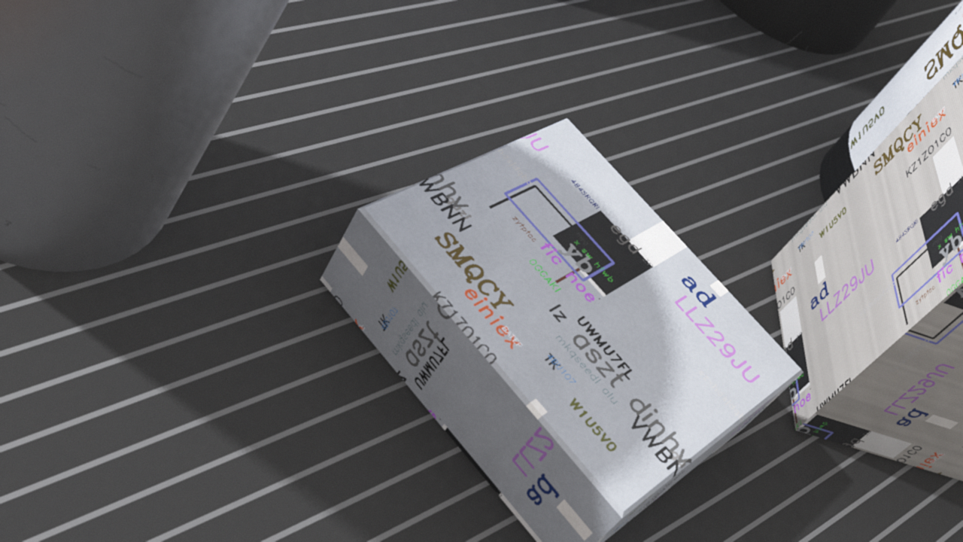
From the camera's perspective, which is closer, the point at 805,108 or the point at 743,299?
the point at 743,299

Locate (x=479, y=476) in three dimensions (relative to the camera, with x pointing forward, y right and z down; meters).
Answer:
(0.273, 0.000, 0.043)

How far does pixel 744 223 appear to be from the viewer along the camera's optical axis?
1.191 ft

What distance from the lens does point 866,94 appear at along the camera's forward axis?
43.3 cm

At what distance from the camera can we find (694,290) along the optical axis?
0.969 ft

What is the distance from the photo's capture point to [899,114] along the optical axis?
1.184 ft

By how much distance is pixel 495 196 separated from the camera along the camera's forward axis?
0.943ft

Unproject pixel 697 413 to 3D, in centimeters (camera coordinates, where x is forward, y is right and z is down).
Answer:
(27.2, 4.5, 3.0)

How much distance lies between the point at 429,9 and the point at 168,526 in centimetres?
17.9

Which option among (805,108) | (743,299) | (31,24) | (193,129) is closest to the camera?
(31,24)

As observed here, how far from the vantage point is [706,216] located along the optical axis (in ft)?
1.174

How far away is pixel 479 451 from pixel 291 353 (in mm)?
44

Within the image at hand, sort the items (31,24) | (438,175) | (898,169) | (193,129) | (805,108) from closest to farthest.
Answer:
(31,24) < (193,129) < (438,175) < (898,169) < (805,108)

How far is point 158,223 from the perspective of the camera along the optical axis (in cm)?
26.8

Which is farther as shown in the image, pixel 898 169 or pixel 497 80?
pixel 497 80

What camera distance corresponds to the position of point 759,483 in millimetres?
305

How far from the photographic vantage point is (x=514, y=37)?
1.220 feet

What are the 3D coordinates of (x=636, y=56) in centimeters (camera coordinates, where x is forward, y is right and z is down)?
(39.1, 4.7, -6.5)

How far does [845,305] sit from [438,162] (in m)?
0.106

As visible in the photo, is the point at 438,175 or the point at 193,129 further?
the point at 438,175

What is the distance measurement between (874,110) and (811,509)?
0.129m

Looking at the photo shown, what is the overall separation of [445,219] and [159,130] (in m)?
0.069

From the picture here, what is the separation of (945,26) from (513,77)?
0.391 feet
